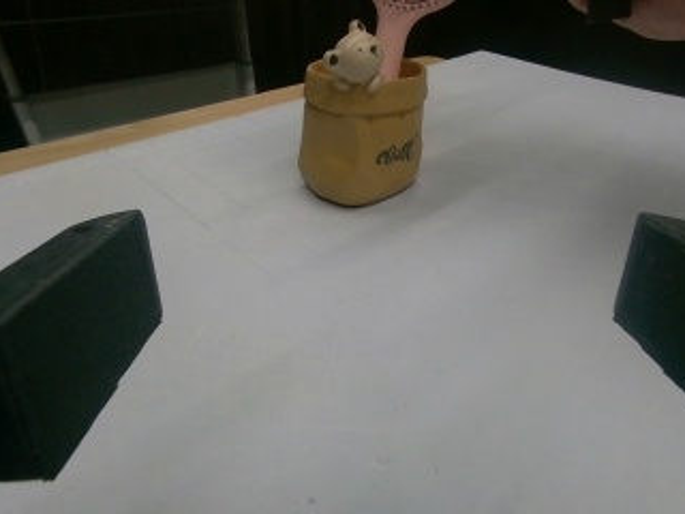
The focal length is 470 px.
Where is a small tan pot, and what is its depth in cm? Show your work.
Pixel: (360, 138)
Edge pixels: (356, 207), (366, 88)
Size in pixels = sqrt((366 - 356)^2 + (207 - 88)^2) = 119 px
Real size ≈ 7.2 cm
Depth = focal length * real size / size in pixels = 470 * 7.2 / 119 = 28.4 cm
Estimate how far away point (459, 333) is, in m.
0.212
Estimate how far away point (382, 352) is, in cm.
20.0
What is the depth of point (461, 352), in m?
0.202
